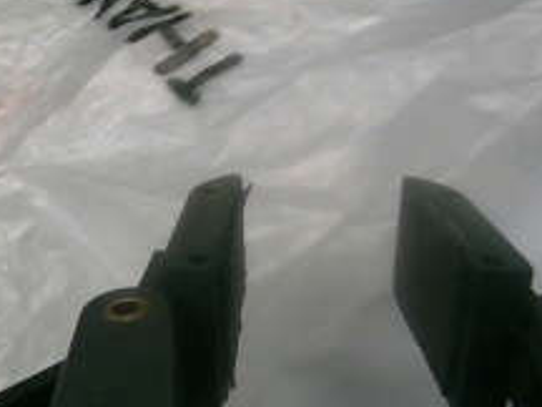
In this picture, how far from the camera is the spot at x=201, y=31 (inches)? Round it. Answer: Looks like 8 inches.
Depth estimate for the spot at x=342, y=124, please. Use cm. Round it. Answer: The depth is 16 centimeters.
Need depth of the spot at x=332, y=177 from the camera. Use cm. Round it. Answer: I'd estimate 15 centimeters.
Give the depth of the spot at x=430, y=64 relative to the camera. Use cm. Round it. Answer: Looks like 17 centimeters.
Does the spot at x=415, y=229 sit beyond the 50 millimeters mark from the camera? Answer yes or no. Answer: Yes
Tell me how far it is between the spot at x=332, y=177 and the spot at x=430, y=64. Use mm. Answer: About 50 millimeters, straight-line.
